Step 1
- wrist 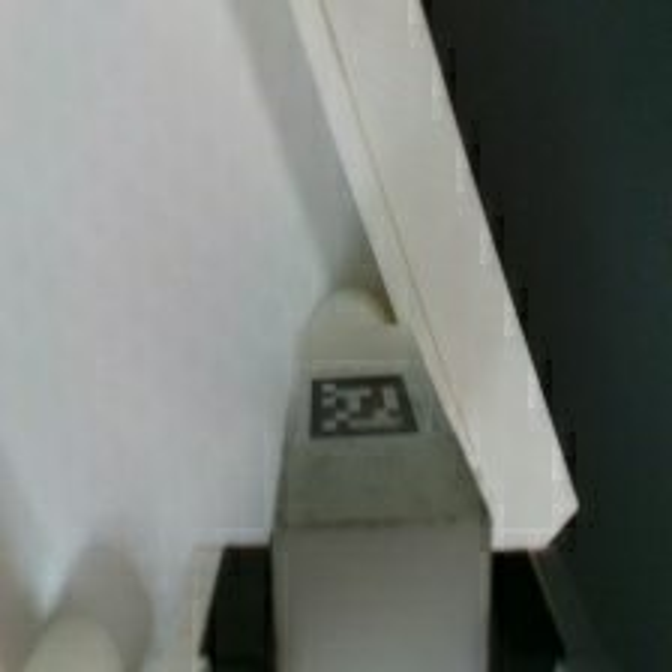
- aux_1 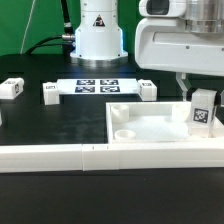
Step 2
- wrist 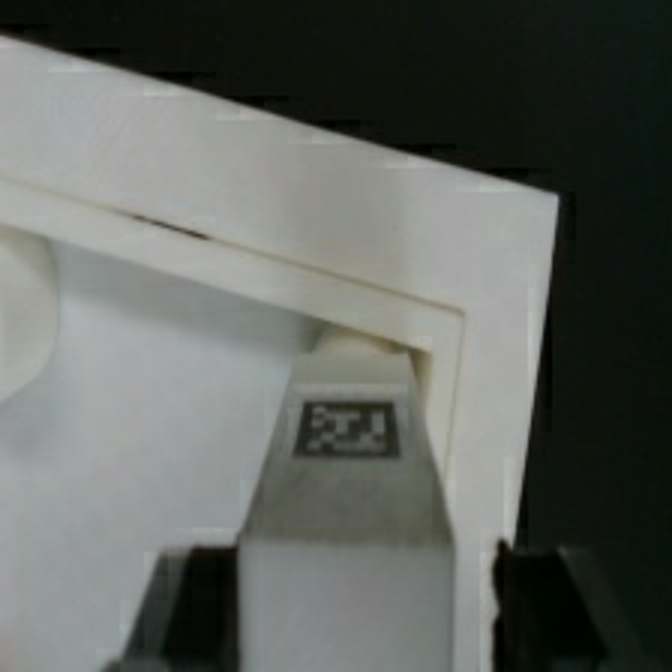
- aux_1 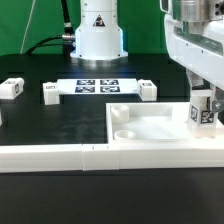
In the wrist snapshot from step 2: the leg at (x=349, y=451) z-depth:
7.9 cm
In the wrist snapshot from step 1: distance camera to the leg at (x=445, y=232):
12.3 cm
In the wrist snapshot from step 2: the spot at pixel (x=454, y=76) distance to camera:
14.5 cm
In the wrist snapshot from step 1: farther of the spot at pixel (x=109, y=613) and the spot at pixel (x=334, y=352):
The spot at pixel (x=109, y=613)
